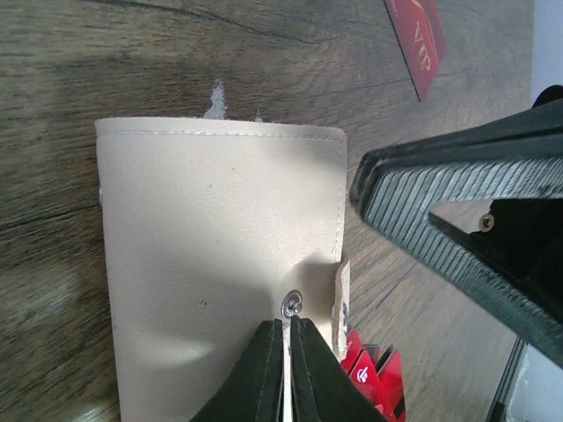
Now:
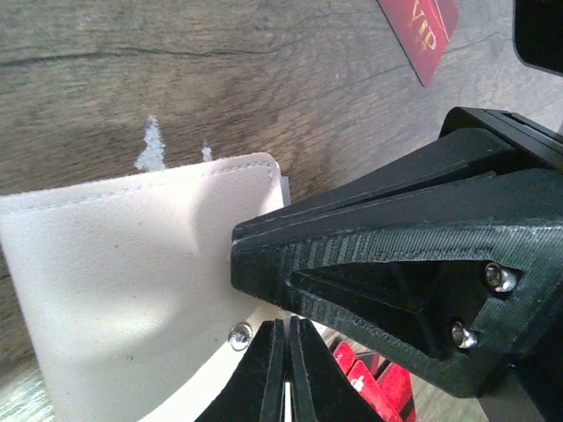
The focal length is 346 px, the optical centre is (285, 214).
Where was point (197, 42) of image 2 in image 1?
[259, 20]
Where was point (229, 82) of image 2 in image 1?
[280, 62]
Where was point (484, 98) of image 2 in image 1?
[461, 122]
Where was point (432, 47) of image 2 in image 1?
[427, 68]
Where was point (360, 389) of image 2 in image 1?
[364, 380]
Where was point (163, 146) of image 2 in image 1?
[225, 108]
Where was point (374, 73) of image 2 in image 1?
[386, 81]
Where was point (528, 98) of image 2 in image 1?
hidden
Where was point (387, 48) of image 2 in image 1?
[396, 62]
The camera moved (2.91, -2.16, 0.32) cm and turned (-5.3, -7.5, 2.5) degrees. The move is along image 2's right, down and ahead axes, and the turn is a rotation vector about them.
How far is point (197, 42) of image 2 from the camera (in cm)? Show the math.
In image 1: (259, 20)
Lens distortion: small
Without the rotation = (259, 20) rotated by (5.3, 7.5, -2.5) degrees = (295, -23)
Shift in x = 295 - 197 = 98 px
Pixels from centre = 295 - 285 = 10 px
Depth = (focal length * move right - pixels from centre * move ahead) / shift = (346 * 2.91 - 10 * 0.32) / 98 = (1006.86 - 3.2) / 98 = 1003.66 / 98 = 10.2 cm
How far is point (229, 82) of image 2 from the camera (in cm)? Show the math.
In image 1: (280, 62)
Lens distortion: small
Without the rotation = (280, 62) rotated by (5.3, 7.5, -2.5) degrees = (319, 20)
Shift in x = 319 - 229 = 90 px
Pixels from centre = 319 - 285 = 34 px
Depth = (focal length * move right - pixels from centre * move ahead) / shift = (346 * 2.91 - 34 * 0.32) / 90 = (1006.86 - 10.88) / 90 = 995.98 / 90 = 11.1 cm
